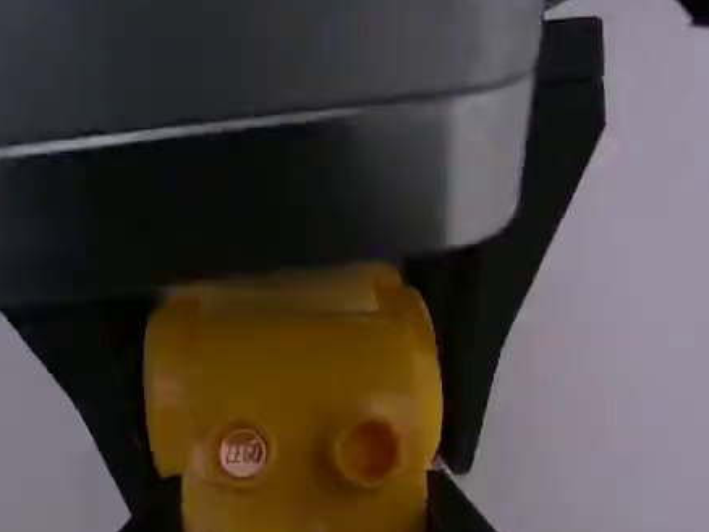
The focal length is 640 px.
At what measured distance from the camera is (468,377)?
11.3cm

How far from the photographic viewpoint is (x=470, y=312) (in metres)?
0.11

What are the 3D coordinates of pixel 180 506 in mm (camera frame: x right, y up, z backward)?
(-22, -31, -79)

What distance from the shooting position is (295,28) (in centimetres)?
2.8

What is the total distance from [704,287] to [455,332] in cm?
8.7

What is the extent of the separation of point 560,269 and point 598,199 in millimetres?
23

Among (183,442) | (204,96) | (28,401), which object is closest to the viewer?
(204,96)

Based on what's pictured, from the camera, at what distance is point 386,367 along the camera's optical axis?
8.4 cm

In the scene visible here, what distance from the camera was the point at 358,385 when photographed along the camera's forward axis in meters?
0.08

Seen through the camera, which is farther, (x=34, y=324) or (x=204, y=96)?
(x=34, y=324)

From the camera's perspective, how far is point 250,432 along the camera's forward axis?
0.08 meters

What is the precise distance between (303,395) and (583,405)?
0.299 ft

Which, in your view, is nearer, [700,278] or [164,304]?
[164,304]

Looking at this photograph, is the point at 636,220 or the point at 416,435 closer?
the point at 416,435

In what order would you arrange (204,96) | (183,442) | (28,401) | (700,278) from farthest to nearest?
(700,278)
(28,401)
(183,442)
(204,96)

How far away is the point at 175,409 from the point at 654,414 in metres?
0.12

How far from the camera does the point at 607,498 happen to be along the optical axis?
0.471 feet

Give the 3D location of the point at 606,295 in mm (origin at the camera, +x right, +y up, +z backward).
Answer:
(61, -7, -159)

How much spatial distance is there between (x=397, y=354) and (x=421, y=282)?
2.6cm

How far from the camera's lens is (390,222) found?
0.04 m

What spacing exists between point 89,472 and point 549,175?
0.11m

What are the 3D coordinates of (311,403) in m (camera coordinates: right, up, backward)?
(-0.006, -0.018, -0.083)

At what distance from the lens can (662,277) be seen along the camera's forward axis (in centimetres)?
16.2
